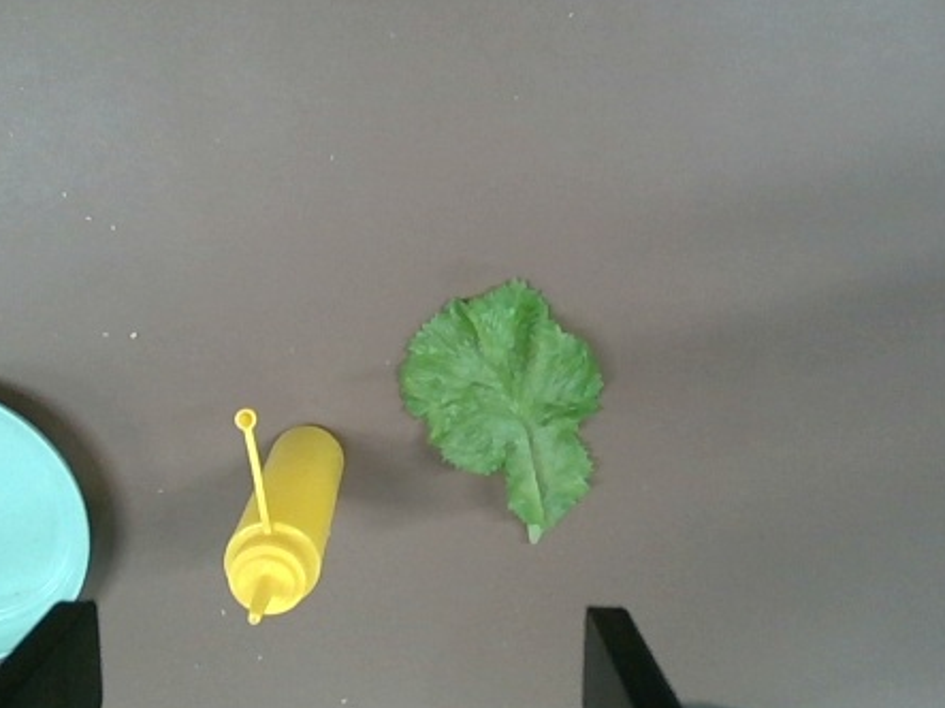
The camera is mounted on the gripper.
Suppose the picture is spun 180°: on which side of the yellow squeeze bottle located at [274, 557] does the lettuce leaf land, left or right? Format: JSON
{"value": "left"}
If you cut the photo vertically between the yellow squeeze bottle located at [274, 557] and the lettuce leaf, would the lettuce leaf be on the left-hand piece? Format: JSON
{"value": "no"}
